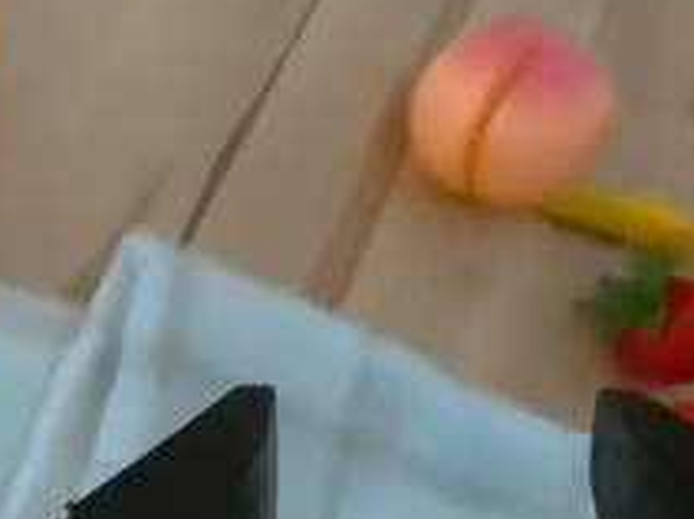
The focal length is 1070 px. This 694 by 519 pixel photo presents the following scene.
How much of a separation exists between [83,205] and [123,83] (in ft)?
0.117

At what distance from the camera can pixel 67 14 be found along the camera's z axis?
270mm

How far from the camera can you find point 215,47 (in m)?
0.288

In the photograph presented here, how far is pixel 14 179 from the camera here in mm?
251

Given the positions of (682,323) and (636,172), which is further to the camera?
(636,172)

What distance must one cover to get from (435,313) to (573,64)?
0.258 feet

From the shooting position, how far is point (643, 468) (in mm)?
90

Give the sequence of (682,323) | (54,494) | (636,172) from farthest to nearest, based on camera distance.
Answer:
(636,172) > (682,323) > (54,494)

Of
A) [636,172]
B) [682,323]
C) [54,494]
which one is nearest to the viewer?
[54,494]

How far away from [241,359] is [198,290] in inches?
0.67

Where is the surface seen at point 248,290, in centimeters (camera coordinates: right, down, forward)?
(-2.1, 0.7, 22.8)

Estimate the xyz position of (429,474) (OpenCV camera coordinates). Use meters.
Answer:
(0.019, 0.049, 0.245)

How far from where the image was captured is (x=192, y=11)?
28.8 centimetres

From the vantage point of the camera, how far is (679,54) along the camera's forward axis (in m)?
0.378

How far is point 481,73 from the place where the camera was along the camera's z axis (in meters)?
0.283

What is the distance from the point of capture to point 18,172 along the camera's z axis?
252 mm

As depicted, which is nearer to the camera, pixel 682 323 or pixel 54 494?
pixel 54 494

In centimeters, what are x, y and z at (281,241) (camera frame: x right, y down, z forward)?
(-1.7, -0.5, 28.0)

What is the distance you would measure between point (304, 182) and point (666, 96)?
0.493 ft

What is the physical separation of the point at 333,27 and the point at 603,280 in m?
0.112

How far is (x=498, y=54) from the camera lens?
0.938ft

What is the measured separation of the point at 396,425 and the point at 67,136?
0.348ft
